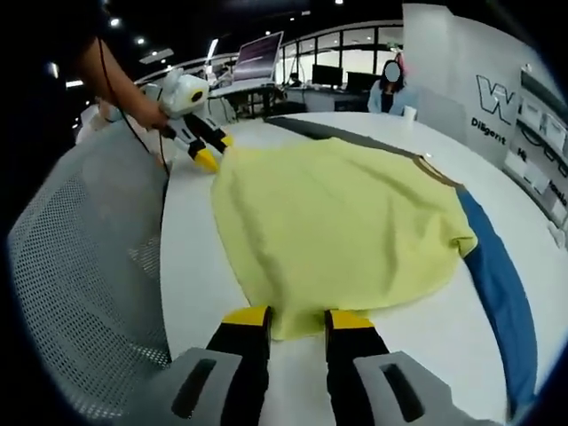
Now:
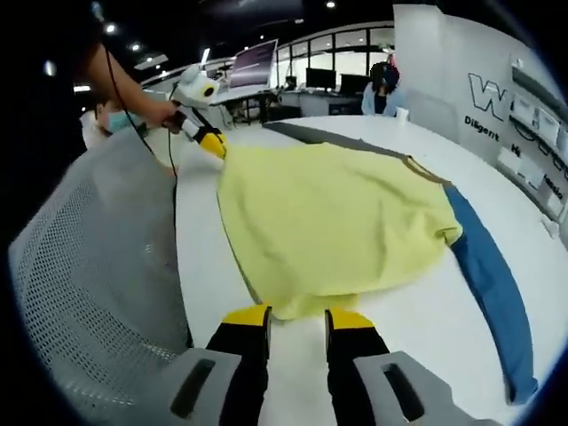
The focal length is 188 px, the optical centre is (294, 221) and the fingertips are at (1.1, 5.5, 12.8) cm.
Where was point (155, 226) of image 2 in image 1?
[149, 223]
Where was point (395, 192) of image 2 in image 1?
[406, 194]
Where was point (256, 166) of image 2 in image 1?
[255, 162]
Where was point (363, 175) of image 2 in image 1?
[372, 174]
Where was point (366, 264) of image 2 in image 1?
[372, 276]
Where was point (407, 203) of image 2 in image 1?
[420, 207]
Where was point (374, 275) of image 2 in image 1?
[381, 288]
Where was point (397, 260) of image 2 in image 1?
[407, 272]
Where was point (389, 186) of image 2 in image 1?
[400, 187]
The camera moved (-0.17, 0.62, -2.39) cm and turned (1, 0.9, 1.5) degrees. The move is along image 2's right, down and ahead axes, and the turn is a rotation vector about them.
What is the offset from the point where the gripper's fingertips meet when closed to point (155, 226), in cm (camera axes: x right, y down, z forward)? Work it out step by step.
In image 1: (149, 223)
Lens distortion: too large to triangulate
Depth by eye ≈ 19.4 cm
Right of the camera ≈ -17.9 cm
Down from the camera ≈ 0.6 cm
From the fingertips = (right, down, depth) − fingertips = (-17.9, 0.6, 19.4) − (1.1, 5.5, 12.8) = (-19.0, -4.9, 6.6) cm
Between the fingers? no
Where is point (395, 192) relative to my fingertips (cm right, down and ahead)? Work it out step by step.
In image 1: (406, 194)
Lens distortion: too large to triangulate
Depth by eye ≈ 26.4 cm
Right of the camera ≈ 15.9 cm
Down from the camera ≈ -4.7 cm
From the fingertips = (right, down, depth) − fingertips = (15.9, -4.7, 26.4) − (1.1, 5.5, 12.8) = (14.8, -10.2, 13.6) cm
Between the fingers? no
